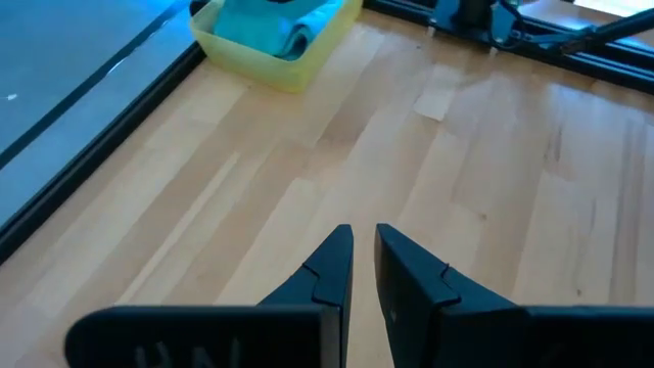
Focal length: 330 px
The camera is separated from pixel (x=236, y=297) by 35.5 cm.
The estimated depth of pixel (x=368, y=262) from the camera is 37.3 cm.
Measured from the camera, pixel (x=146, y=42) is 182.9 cm away.
The distance from the camera to pixel (x=47, y=19) exceeds that to pixel (x=216, y=210) by 152.1 cm.
Judging by eye, pixel (x=106, y=38) is 184.7 cm from the camera.
The z-distance from the camera to pixel (x=446, y=194) is 41.3 cm.
The estimated distance from pixel (x=106, y=38) to pixel (x=146, y=42) is 23.9 cm.
Measured in 3D, the distance from pixel (x=236, y=297) to pixel (x=216, y=210) is 11.1 cm.
